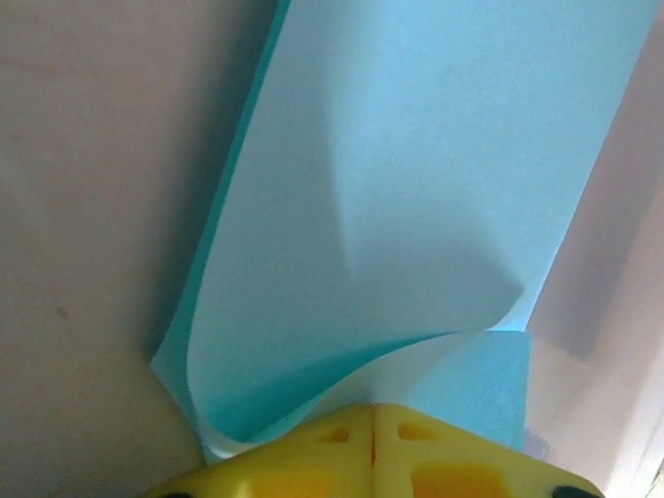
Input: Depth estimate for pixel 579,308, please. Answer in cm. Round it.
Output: The camera is separated from pixel 579,308 by 16 cm.
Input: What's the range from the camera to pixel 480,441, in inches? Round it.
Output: The range from the camera to pixel 480,441 is 3 in.
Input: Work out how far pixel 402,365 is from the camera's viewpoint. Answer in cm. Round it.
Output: Pixel 402,365 lies at roughly 10 cm from the camera.
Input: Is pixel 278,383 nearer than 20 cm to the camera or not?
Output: yep
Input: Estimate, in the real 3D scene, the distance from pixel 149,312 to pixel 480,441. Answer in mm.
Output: Pixel 149,312 and pixel 480,441 sit about 47 mm from each other.
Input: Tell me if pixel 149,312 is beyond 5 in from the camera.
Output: nope
